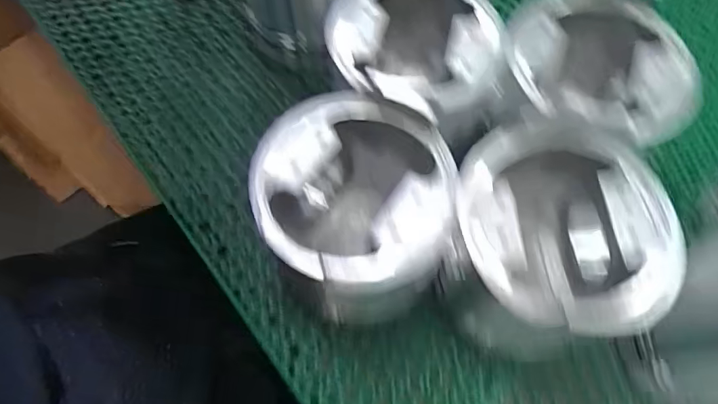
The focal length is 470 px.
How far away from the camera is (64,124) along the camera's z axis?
97.4cm

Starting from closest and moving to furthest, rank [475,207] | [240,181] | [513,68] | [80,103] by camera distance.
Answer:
[475,207], [513,68], [240,181], [80,103]

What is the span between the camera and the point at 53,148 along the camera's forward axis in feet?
3.24

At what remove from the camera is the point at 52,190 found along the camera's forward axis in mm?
1017

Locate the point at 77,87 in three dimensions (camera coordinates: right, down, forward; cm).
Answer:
(-56.5, -22.9, 94.8)

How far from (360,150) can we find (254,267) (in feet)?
0.35

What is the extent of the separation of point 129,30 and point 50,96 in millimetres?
697

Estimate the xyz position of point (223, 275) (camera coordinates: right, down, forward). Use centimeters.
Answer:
(-9.0, 4.9, 31.2)

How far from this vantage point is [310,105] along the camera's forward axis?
9.66 inches

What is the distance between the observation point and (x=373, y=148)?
27.9cm

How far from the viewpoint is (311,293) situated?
29.9 centimetres

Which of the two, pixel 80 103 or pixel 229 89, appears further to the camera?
pixel 80 103

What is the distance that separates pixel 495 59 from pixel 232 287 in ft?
0.70

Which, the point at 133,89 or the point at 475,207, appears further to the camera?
the point at 133,89

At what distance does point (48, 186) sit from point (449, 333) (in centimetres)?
102.6

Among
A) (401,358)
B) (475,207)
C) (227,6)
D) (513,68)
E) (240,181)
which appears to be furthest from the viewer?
(227,6)

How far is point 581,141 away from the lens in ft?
0.76

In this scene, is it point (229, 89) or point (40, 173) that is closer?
point (229, 89)

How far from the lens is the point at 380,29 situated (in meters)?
0.28

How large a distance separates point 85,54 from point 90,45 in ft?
0.03

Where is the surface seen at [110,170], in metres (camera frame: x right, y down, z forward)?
(-0.540, -0.068, 1.025)

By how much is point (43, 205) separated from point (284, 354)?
97.4 cm

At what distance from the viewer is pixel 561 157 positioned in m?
0.27
